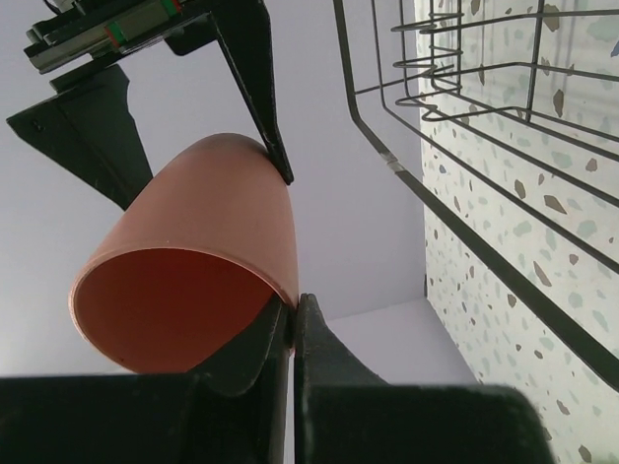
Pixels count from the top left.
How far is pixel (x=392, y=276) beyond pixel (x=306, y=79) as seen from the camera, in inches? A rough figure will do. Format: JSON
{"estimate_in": 8}

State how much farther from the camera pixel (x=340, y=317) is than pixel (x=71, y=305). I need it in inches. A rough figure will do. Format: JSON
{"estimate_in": 26}

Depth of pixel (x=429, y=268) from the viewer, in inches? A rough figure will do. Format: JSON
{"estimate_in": 27}

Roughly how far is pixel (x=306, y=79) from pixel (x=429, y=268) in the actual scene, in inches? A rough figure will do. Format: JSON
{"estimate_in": 15}

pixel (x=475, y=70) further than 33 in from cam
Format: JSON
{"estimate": false}

